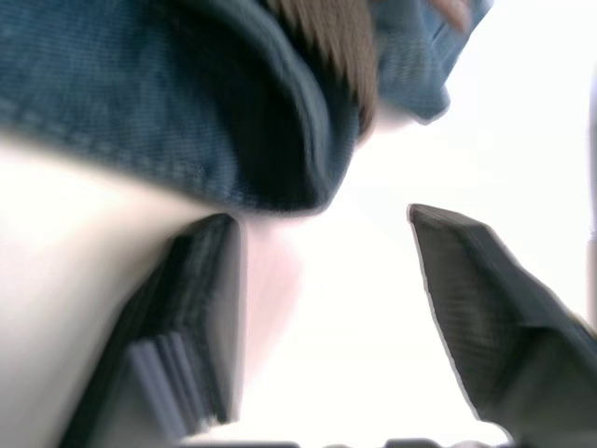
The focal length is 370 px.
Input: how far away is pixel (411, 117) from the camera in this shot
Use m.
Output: roughly 0.194 m
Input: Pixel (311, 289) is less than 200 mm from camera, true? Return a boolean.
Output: true
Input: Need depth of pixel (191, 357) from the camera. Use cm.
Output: roughly 6.0 cm
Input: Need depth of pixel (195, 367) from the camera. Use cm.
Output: roughly 6.1 cm
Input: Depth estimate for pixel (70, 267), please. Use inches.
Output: roughly 3.2 in
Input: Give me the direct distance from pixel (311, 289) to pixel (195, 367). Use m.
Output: roughly 0.071 m
